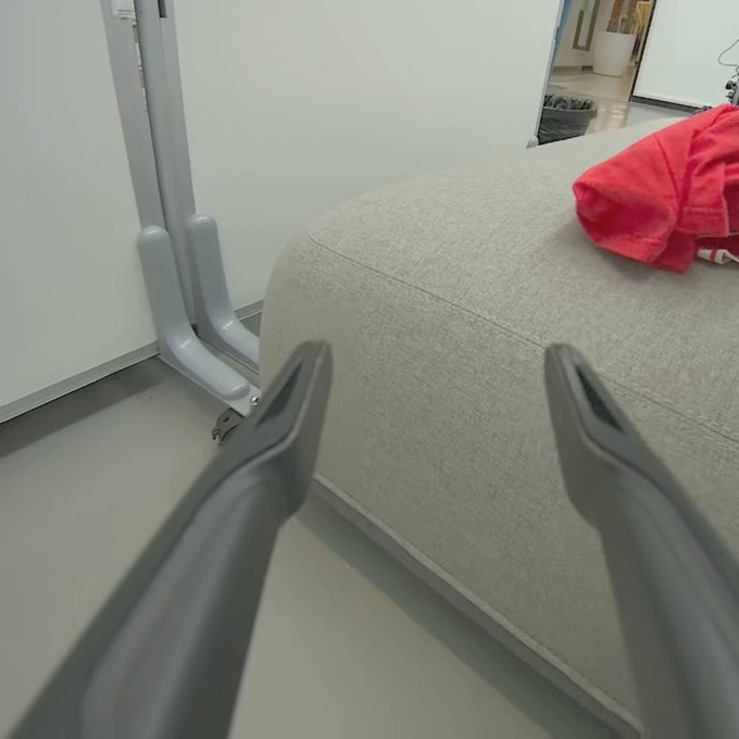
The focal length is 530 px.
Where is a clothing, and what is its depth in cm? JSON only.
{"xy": [704, 193], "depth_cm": 32.0}
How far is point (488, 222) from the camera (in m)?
0.424
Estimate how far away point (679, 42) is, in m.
3.543
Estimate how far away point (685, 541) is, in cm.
6.7
